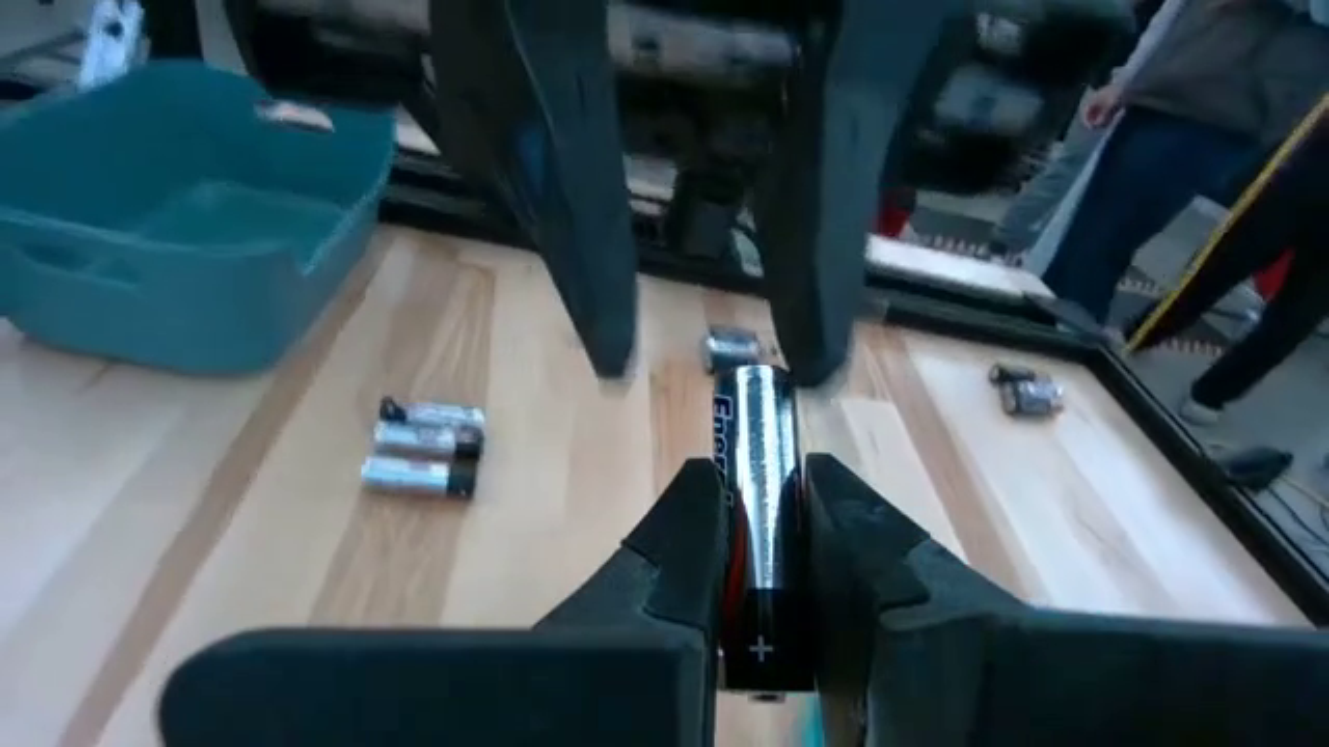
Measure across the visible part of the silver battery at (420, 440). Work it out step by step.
Actual size ≈ 4.9 cm
Endpoints: (374, 436), (481, 446)
Size in pixels = √((481 − 374)² + (446 − 436)²) = 107 px
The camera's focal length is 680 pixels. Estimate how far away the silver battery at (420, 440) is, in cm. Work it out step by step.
Distance from the camera = focal length × actual size / size in pixels = 680 × 4.9 / 107 = 31.1 cm
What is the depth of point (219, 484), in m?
0.281
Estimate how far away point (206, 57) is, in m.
0.428
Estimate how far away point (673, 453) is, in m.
0.370
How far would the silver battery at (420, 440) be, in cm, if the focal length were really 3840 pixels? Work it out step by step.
Distance from the camera = focal length × actual size / size in pixels = 3840 × 4.9 / 107 = 175.9 cm
